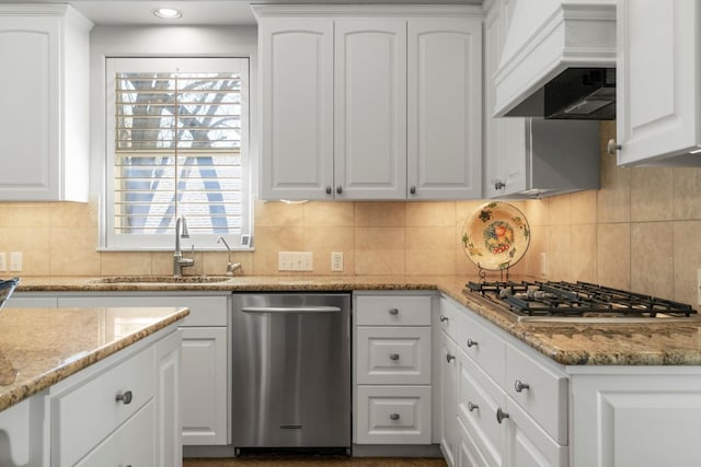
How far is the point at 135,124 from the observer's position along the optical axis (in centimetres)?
352

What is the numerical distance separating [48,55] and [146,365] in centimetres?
232

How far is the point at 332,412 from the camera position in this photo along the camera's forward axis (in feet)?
9.62

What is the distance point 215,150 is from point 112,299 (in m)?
1.11

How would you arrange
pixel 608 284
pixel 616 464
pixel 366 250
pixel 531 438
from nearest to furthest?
pixel 616 464, pixel 531 438, pixel 608 284, pixel 366 250

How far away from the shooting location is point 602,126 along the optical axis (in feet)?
8.14

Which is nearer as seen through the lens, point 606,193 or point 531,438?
point 531,438

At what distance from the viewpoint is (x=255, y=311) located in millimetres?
2895

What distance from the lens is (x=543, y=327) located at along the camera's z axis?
1.52 meters

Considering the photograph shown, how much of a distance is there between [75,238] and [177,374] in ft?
6.42

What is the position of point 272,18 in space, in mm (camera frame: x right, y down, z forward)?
(-425, -1172, 3129)

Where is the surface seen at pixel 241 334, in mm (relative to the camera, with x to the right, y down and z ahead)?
(-550, 508, 2906)

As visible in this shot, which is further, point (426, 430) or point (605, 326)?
point (426, 430)

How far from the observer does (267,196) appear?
3.12 meters

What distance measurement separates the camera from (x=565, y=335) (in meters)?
1.41

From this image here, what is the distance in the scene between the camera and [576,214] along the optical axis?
2732 millimetres

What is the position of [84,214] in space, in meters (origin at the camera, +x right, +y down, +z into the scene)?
(-1.61, -0.11, 3.50)

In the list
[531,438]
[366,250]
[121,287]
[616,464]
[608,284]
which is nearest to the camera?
[616,464]

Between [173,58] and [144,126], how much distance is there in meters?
0.45

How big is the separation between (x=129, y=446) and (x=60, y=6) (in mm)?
2648

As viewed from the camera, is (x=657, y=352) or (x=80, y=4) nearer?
(x=657, y=352)

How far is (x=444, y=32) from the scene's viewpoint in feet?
10.4

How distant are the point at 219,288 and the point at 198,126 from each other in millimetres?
1157
